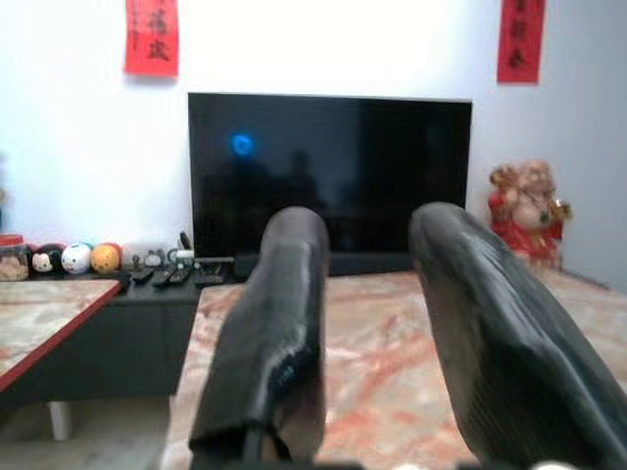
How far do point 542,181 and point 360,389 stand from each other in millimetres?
1470

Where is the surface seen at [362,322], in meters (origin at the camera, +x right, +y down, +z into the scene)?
(0.092, 0.159, 0.706)

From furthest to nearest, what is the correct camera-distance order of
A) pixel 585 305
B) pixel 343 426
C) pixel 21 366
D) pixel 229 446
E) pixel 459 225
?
pixel 585 305 → pixel 21 366 → pixel 343 426 → pixel 459 225 → pixel 229 446

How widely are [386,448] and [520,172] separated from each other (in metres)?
1.53

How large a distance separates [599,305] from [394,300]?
1.347ft

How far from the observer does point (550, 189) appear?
164.6 cm

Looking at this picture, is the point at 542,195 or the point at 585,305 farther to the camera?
the point at 542,195

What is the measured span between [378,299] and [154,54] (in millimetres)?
1342

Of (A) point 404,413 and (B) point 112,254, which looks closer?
(A) point 404,413

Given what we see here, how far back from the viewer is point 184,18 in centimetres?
153.3

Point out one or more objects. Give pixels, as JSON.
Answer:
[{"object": "dark TV", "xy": [329, 171]}]

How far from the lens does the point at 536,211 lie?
5.222ft

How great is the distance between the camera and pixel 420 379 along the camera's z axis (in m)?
0.52

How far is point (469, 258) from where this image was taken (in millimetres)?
73

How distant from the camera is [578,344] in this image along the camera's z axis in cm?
6.6

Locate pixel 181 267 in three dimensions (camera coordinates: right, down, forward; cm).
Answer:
(-53.0, 14.1, 161.5)

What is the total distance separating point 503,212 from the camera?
1.59 meters

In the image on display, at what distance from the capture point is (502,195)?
5.280 feet
